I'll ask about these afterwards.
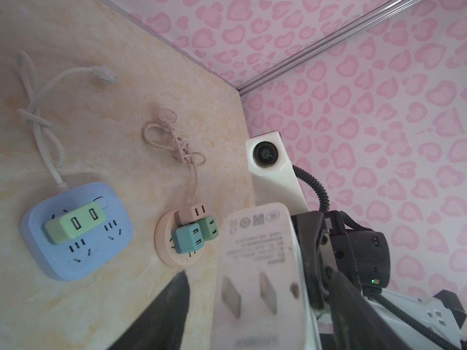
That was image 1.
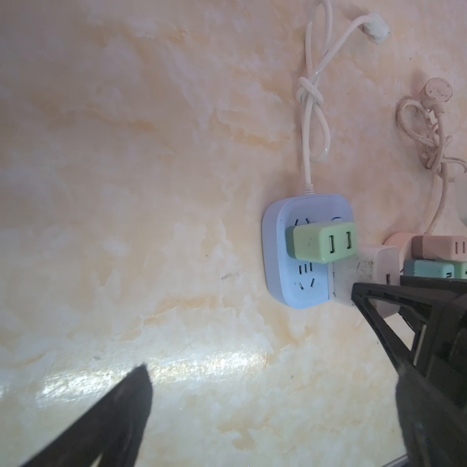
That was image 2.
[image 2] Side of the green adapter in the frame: right.
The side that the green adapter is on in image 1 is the left.
